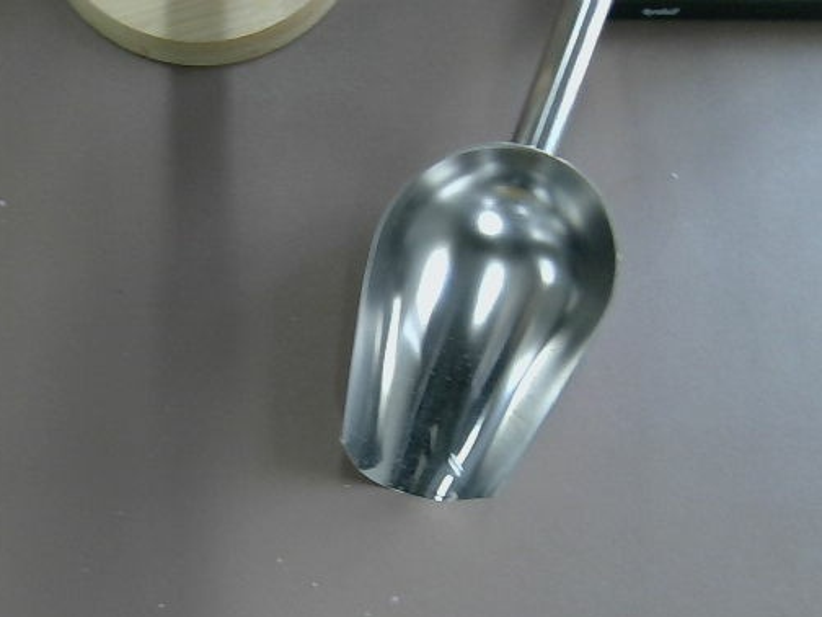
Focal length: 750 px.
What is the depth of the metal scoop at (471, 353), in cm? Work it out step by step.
True size ≈ 17.1 cm
Endpoints: (439, 500), (531, 86)
Size in pixels = √((531 - 439)² + (500 - 86)²) = 424 px
Distance = focal length · true size / size in pixels = 750 · 17.1 / 424 = 30.2 cm
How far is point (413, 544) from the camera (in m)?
0.33
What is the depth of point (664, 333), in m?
0.34
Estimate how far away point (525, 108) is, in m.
0.30
